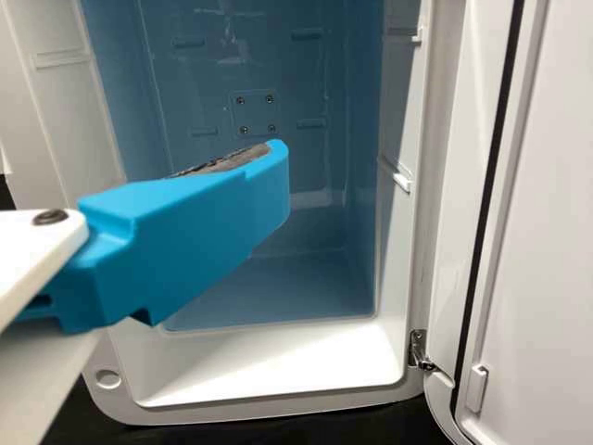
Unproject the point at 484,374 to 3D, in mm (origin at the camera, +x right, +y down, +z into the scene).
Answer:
(118, 93, 252)

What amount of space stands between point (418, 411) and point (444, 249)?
0.149 m

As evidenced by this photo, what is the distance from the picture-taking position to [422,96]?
228 millimetres

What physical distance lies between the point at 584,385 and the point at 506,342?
0.042 m

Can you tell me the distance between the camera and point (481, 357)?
0.253 m

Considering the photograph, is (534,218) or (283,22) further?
(283,22)

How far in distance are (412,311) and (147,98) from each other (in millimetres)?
313

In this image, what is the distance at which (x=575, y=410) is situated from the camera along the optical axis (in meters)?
0.205

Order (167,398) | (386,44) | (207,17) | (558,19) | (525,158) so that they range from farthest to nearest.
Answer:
1. (207,17)
2. (167,398)
3. (386,44)
4. (525,158)
5. (558,19)

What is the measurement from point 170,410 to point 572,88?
330mm

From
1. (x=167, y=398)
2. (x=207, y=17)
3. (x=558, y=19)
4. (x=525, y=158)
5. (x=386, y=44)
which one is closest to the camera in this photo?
(x=558, y=19)

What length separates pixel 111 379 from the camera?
304 mm

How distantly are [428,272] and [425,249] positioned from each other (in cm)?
1.7

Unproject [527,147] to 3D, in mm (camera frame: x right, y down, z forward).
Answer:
(111, -36, 192)

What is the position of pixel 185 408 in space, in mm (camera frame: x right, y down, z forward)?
(-84, 146, 319)

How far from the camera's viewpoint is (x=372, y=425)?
12.46 inches

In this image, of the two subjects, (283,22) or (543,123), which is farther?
(283,22)

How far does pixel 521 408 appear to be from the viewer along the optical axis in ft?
0.775

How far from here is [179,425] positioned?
1.078 ft

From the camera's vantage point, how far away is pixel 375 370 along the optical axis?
0.332 m

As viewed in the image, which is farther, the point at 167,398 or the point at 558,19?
the point at 167,398

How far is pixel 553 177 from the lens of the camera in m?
0.185

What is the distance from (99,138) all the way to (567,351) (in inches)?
12.11
